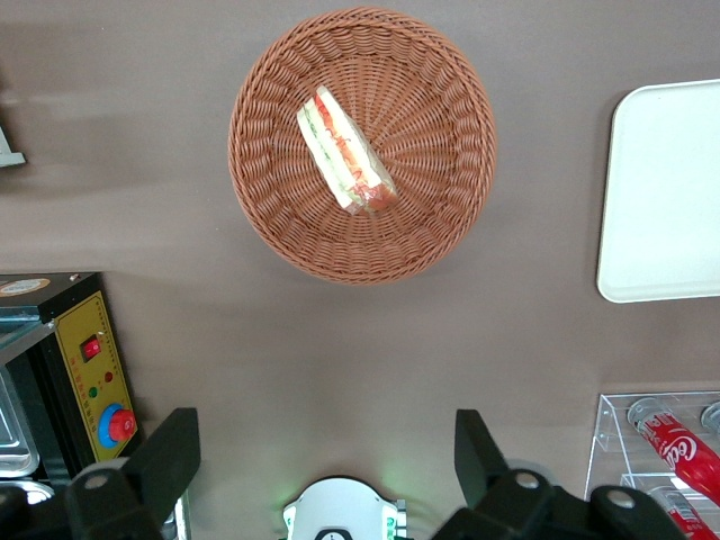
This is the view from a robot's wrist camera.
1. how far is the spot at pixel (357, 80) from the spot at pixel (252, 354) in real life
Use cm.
39.3cm
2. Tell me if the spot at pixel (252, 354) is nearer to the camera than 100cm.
Yes
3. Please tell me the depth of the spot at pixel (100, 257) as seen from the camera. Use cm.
58.5cm
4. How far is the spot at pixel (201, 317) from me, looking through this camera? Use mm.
612mm
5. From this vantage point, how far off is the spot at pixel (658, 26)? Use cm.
47.4cm
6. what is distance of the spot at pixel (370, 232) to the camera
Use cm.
54.9cm
